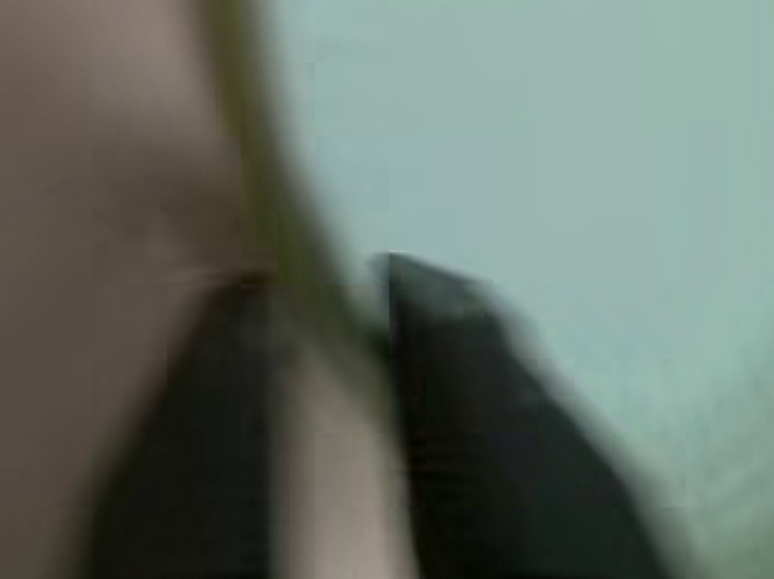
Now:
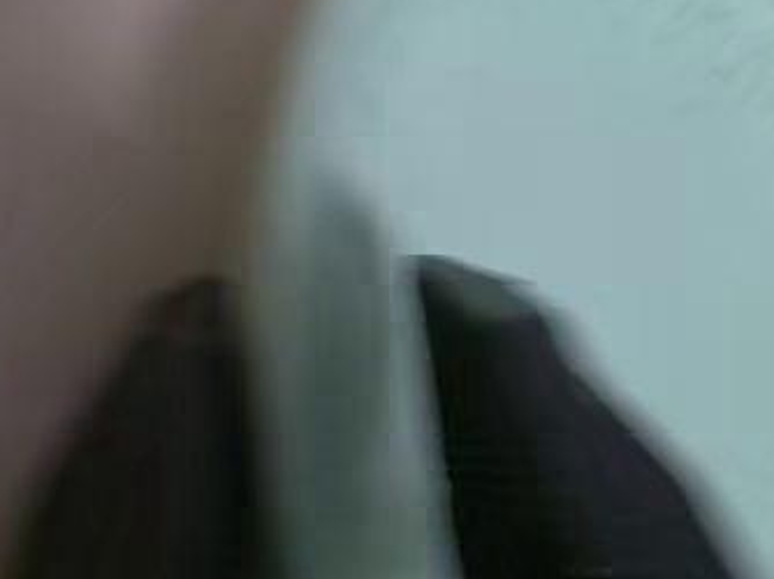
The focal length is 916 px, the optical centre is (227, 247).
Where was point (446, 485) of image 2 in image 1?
on the gripper
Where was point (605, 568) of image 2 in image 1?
on the gripper
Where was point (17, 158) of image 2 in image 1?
out of view
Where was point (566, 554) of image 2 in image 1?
on the gripper
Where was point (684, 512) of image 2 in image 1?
on the gripper
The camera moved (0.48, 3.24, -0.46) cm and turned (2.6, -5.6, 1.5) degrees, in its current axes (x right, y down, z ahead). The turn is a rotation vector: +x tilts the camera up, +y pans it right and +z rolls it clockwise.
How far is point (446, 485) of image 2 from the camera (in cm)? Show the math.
Same point in image 1: it moves with the camera, so can't triangulate
Estimated depth ~ 7.9 cm
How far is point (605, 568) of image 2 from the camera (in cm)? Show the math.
Same point in image 1: it moves with the camera, so can't triangulate
Estimated depth ~ 6.2 cm
